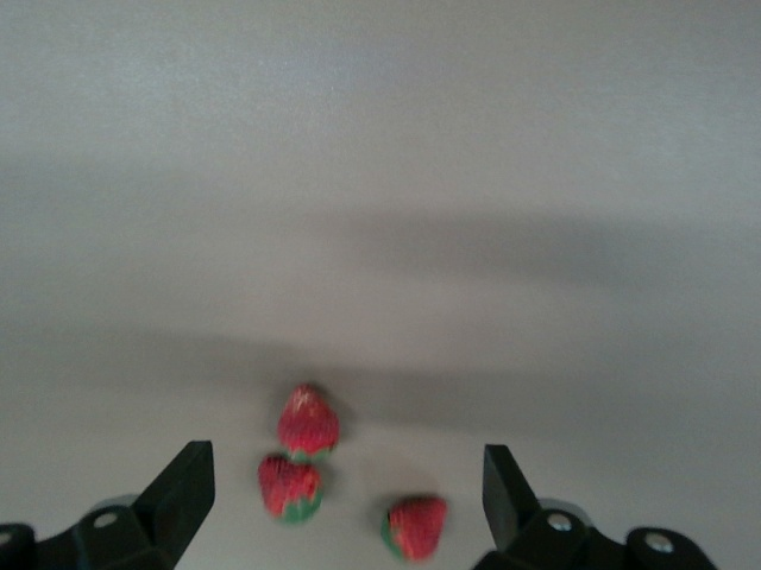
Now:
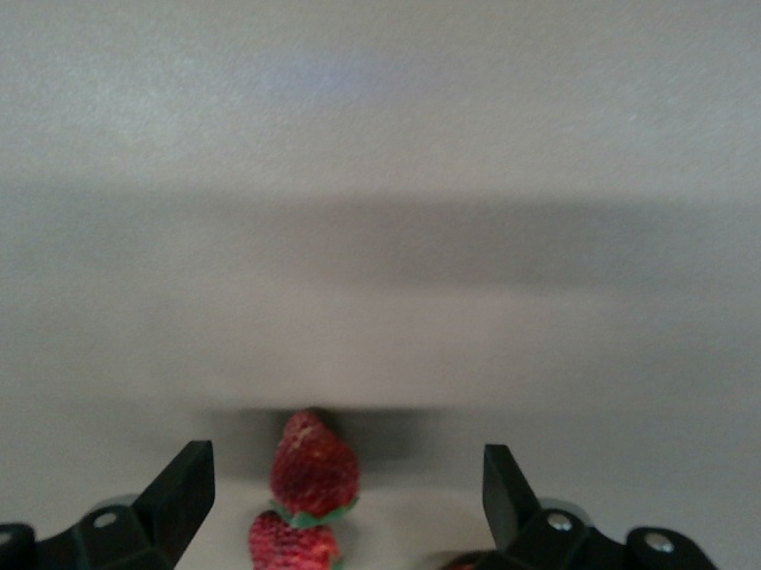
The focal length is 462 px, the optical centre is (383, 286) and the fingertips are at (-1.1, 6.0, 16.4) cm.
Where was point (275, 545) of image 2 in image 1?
[277, 474]
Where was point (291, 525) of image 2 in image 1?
[290, 460]
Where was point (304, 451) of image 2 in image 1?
[303, 411]
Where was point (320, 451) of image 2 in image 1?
[314, 412]
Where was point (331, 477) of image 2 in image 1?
[320, 430]
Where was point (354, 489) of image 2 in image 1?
[335, 439]
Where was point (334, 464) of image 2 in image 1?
[323, 422]
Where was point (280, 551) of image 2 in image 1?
[281, 478]
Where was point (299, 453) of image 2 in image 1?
[299, 411]
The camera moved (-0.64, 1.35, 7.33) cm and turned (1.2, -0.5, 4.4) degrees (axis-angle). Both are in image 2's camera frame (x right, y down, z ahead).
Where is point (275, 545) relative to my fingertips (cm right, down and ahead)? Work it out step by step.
Same point in image 1: (277, 474)
Lens distortion: small
Without the rotation = (277, 474) rotated by (-1.2, 0.5, -4.4) degrees = (295, 493)
Shift in y = 493 - 545 = -52 px
Pixels from centre = 493 - 286 = 207 px
Depth = (focal length * move down - pixels from centre * move ahead) / shift = (462 * 1.35 - 207 * 7.33) / (-52) = (623.7 - 1517.31) / (-52) = -893.61 / (-52) = 17.2 cm
Right of the camera: about -4.1 cm
Down from the camera: about 9.8 cm
From the fingertips = (right, down, depth) - fingertips = (-4.1, 9.8, 17.2) - (-1.1, 6.0, 16.4) = (-3.0, 3.8, 0.8) cm
Is that point where the fingertips would close? no
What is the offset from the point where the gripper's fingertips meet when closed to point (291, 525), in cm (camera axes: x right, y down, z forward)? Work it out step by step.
Same point in image 1: (290, 460)
Lens distortion: small
Without the rotation = (290, 460) rotated by (-1.2, 0.5, -4.4) degrees = (308, 477)
Shift in y = 477 - 525 = -48 px
Pixels from centre = 477 - 286 = 191 px
Depth = (focal length * move down - pixels from centre * move ahead) / shift = (462 * 1.35 - 191 * 7.33) / (-48) = (623.7 - 1400.03) / (-48) = -776.33 / (-48) = 16.2 cm
Right of the camera = (x - centre x) * depth / focal length = (291 - 383) * 16.2 / 462 = -3.2 cm
Down from the camera = (y - centre y) * depth / focal length = (525 - 286) * 16.2 / 462 = 8.4 cm
From the fingertips = (right, down, depth) - fingertips = (-3.2, 8.4, 16.2) - (-1.1, 6.0, 16.4) = (-2.1, 2.4, -0.2) cm
Is that point where the fingertips would close? no
